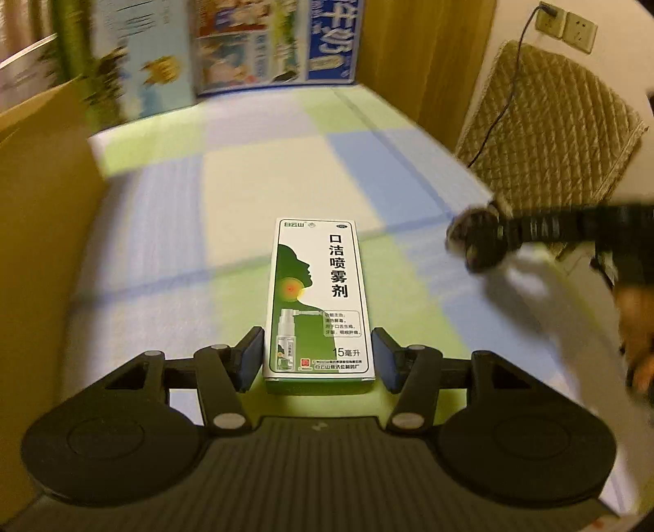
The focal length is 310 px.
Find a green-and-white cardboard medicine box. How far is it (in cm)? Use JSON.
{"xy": [318, 303], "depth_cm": 16.7}
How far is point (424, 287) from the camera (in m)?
0.218
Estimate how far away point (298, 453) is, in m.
0.051
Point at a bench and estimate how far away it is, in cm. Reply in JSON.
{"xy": [245, 180], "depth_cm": 28.4}
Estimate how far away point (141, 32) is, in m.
0.278
